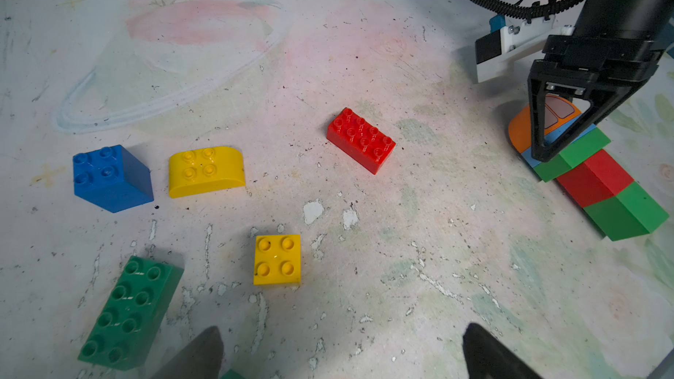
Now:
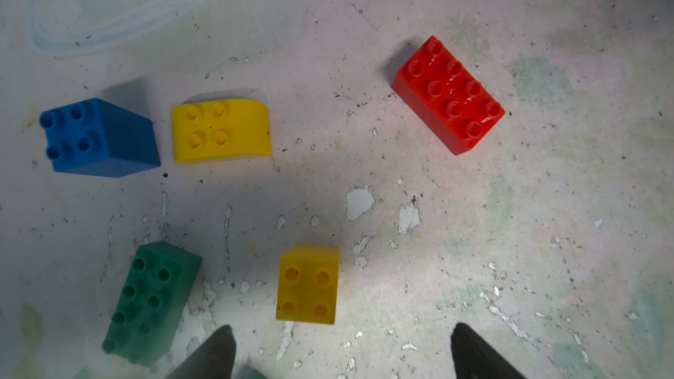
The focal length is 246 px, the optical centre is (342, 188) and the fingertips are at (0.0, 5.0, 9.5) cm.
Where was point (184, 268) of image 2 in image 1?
[171, 271]
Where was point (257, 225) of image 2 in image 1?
[233, 236]
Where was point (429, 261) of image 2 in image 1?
[369, 247]
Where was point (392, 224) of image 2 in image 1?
[338, 223]
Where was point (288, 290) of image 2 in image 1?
[262, 257]
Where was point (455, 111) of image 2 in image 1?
[366, 143]
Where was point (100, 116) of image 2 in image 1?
[120, 156]
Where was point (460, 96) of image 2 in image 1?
[367, 135]
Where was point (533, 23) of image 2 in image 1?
[404, 102]
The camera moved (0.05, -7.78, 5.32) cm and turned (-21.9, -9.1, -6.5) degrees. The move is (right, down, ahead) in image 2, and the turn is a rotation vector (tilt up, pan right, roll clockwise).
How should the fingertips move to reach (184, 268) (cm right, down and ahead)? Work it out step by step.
In image 1: (171, 271)
Lens distortion: small
Without the rotation = (171, 271) rotated by (21.9, 9.1, 6.5) degrees = (226, 156)
Disparity in y = 156 - 268 = -112 px
Pixels from centre = 156 - 188 = -32 px
Depth = (focal length × move down - pixels from centre × move ahead) / disparity = (246 × (-7.78) - (-32) × 5.32) / (-112) = (-1913.88 - (-170.24)) / (-112) = -1743.64 / (-112) = 15.6 cm
Right of the camera ≈ -10.0 cm
Down from the camera ≈ 4.7 cm
Offset = (right, down, depth) - fingertips = (-10.0, 4.7, 15.6) - (0.0, 5.0, 9.5) = (-10.0, -0.3, 6.1) cm
Between the fingers? no
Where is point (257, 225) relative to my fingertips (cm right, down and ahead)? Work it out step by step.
In image 1: (233, 236)
Lens distortion: small
Without the rotation = (233, 236) rotated by (21.9, 9.1, 6.5) degrees = (277, 131)
Disparity in y = 131 - 225 = -94 px
Pixels from centre = 131 - 188 = -57 px
Depth = (focal length × move down - pixels from centre × move ahead) / disparity = (246 × (-7.78) - (-57) × 5.32) / (-94) = (-1913.88 - (-303.24)) / (-94) = -1610.64 / (-94) = 17.1 cm
Right of the camera ≈ -5.9 cm
Down from the camera ≈ 2.4 cm
Offset = (right, down, depth) - fingertips = (-5.9, 2.4, 17.1) - (0.0, 5.0, 9.5) = (-5.9, -2.6, 7.6) cm
Between the fingers? no
